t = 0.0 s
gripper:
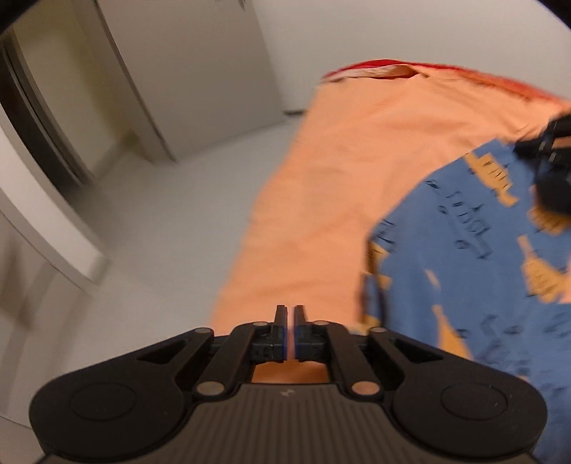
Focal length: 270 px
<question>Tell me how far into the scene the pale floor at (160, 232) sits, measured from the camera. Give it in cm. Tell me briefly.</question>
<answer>135.3 centimetres.</answer>
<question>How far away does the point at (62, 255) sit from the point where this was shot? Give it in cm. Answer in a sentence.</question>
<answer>The camera is 102.8 centimetres from the point at (62, 255).</answer>
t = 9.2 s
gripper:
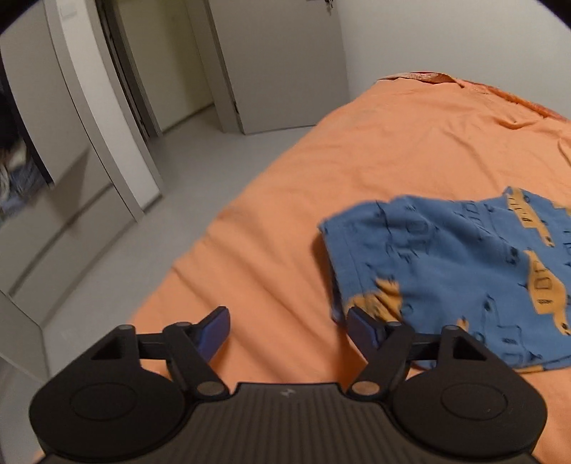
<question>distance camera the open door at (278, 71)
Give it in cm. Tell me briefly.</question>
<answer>Approximately 174.0 centimetres.</answer>
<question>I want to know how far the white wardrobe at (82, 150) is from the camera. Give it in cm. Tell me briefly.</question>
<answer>Depth: 95.2 centimetres.</answer>
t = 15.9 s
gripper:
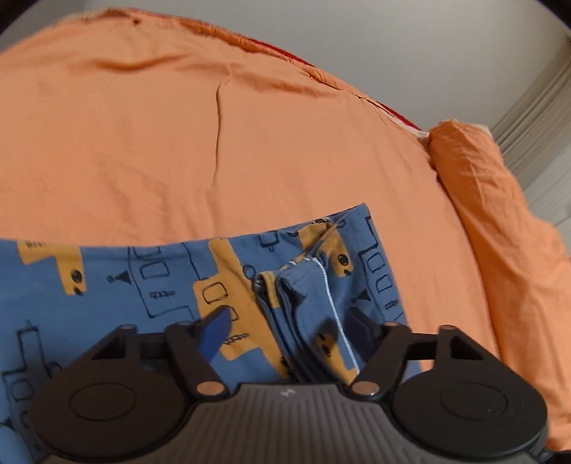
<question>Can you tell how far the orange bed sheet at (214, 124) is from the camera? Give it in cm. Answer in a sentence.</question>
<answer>That's 25.2 centimetres.</answer>
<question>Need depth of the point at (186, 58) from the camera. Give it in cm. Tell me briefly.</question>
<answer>Somewhere near 29.3 centimetres.</answer>
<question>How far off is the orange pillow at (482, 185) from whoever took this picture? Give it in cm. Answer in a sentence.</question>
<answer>It's 42.7 centimetres away.</answer>
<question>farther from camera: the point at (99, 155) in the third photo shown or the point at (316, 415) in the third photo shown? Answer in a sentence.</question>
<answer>The point at (99, 155) in the third photo shown sits farther back.</answer>
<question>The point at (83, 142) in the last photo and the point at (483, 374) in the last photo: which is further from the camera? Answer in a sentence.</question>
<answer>I'd go with the point at (83, 142) in the last photo.</answer>
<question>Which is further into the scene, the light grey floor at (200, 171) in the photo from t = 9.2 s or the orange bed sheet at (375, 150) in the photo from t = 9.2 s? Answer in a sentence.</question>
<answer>I'd go with the light grey floor.</answer>
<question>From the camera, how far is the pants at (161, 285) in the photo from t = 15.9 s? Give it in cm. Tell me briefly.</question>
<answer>Maybe 14.4 centimetres.</answer>
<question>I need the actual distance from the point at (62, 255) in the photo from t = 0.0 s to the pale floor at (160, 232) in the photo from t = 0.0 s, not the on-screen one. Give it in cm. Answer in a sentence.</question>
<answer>They're about 60.3 centimetres apart.</answer>
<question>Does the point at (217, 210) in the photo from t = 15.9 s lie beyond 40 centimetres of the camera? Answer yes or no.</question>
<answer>No.</answer>
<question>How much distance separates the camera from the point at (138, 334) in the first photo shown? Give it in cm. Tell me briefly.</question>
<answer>Close to 98.3 centimetres.</answer>
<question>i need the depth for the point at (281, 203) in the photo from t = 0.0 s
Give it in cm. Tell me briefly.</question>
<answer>30.7 centimetres.</answer>
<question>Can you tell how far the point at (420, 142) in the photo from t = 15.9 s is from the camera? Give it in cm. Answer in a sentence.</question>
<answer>It's 67.9 centimetres away.</answer>
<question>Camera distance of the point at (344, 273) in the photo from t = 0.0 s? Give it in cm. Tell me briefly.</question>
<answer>23.3 centimetres.</answer>
